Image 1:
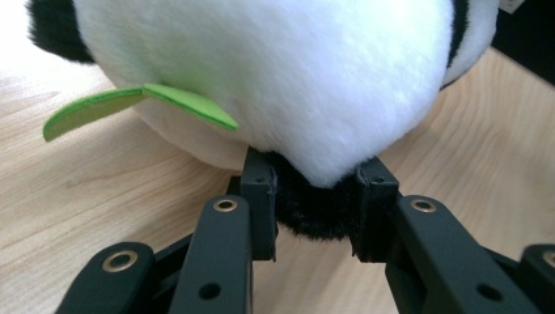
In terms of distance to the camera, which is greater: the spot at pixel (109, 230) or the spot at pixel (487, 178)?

The spot at pixel (487, 178).

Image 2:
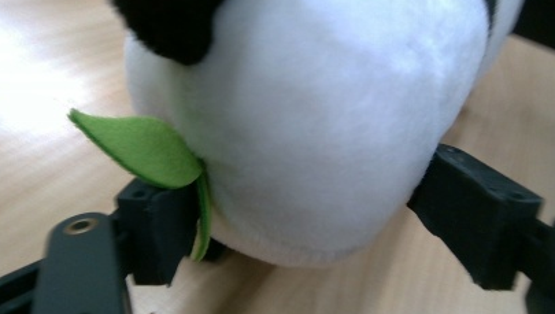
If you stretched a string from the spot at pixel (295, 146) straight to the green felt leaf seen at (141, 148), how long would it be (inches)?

About 1.4 inches.

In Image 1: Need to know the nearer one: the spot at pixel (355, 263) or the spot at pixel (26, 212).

The spot at pixel (26, 212).

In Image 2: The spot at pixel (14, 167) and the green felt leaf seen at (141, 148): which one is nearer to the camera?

The green felt leaf seen at (141, 148).

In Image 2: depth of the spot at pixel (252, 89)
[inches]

About 2.7 inches.

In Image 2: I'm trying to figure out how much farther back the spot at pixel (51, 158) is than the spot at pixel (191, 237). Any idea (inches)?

About 2.7 inches.

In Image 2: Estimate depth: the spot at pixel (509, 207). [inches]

About 2.6 inches.

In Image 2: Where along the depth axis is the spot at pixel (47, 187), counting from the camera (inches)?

About 5.6 inches.

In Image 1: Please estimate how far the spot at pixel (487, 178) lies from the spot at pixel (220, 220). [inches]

About 9.8 inches.

